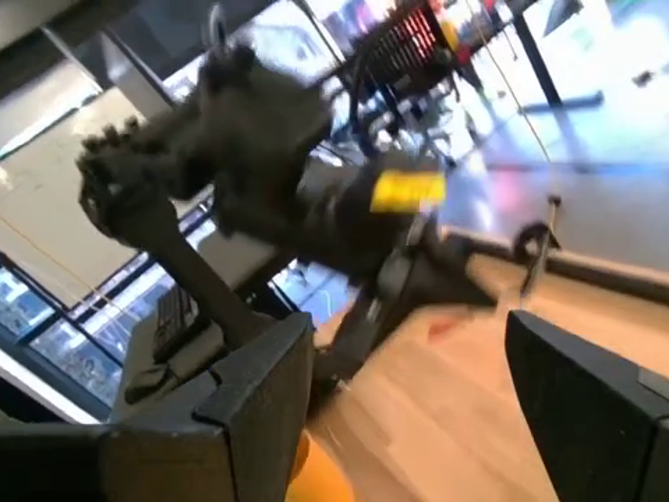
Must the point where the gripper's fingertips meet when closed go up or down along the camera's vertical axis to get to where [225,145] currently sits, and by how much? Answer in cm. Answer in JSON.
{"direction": "up", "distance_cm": 7.8}

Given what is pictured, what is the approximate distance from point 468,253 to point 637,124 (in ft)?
7.360

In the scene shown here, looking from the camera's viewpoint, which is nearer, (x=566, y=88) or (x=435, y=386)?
(x=435, y=386)

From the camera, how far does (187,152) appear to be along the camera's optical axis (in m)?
0.309

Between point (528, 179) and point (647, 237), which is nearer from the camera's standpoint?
point (647, 237)

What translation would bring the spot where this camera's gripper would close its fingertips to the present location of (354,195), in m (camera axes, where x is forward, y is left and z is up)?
(0.172, 0.007, 0.053)

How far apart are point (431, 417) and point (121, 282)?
2957mm

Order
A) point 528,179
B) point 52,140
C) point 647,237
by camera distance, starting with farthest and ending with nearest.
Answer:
point 52,140
point 528,179
point 647,237

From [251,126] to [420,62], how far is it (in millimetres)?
2281

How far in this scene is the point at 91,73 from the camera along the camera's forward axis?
3053 mm

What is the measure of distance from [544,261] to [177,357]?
80.7 centimetres

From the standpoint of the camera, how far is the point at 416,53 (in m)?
2.270

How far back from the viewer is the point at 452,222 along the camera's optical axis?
2794 mm

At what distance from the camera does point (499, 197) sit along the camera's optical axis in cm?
265.4

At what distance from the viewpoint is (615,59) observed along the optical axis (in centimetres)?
314.3

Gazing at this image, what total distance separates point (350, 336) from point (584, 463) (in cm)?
22.0

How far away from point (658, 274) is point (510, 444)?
10.02 inches

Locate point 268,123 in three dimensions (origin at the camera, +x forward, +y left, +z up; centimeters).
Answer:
(25.1, 3.6, 7.0)

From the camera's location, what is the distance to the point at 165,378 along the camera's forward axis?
0.973 m

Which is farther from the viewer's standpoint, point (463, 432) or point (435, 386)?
point (435, 386)

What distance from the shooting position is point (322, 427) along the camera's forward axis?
0.659 metres

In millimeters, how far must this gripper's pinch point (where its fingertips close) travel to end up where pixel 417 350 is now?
577

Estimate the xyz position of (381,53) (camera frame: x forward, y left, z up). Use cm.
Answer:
(224.1, -23.8, 99.0)

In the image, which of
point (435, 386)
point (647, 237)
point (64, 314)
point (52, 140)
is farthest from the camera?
point (64, 314)

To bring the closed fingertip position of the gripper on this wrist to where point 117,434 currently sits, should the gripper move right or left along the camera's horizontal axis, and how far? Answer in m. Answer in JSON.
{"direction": "left", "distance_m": 0.038}

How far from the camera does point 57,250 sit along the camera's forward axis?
2927 millimetres

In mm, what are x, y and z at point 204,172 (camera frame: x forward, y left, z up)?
(305, 85, 52)
